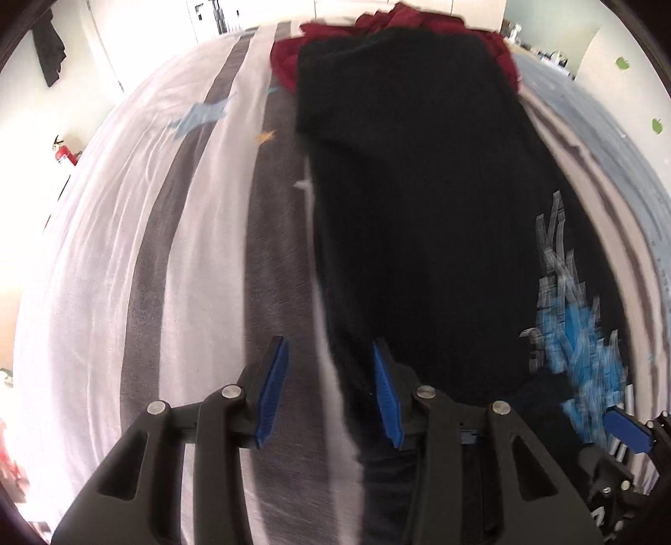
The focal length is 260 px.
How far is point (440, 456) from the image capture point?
0.049m

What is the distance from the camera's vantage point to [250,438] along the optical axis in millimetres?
57

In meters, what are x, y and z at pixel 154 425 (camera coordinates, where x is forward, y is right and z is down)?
(0.050, -0.050, 0.043)

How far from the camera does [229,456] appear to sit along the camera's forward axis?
46mm

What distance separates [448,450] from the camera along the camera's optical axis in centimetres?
5.0

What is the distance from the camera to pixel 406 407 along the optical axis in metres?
0.071

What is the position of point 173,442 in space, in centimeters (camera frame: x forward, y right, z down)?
(5.1, -4.5, 4.8)

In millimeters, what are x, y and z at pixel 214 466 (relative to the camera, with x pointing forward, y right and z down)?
(41, -26, 44)

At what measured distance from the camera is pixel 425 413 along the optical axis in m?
0.068

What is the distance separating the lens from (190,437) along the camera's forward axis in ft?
0.181

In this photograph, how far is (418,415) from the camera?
6.9 cm

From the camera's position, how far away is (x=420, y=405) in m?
0.070
